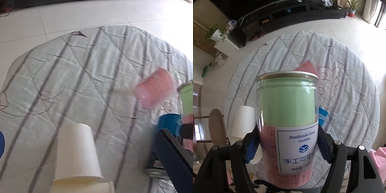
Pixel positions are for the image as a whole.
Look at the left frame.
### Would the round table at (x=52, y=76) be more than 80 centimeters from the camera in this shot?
no

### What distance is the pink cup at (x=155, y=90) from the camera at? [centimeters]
33.6 centimeters

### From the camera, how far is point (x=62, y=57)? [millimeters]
390 millimeters

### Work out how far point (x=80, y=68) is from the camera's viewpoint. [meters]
0.386 meters

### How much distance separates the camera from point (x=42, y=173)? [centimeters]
27.7 centimeters

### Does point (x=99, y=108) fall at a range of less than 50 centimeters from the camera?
yes

